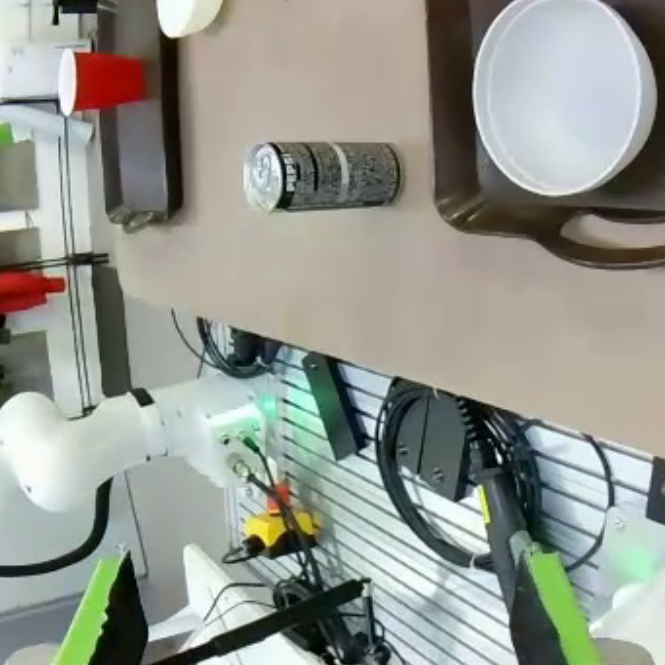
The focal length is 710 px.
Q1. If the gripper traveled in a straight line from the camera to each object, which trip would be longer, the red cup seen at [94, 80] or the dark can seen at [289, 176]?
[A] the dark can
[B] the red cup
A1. B

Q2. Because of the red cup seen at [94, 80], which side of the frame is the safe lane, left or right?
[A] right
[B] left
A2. A

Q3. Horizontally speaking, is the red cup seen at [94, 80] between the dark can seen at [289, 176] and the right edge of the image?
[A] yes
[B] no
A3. B

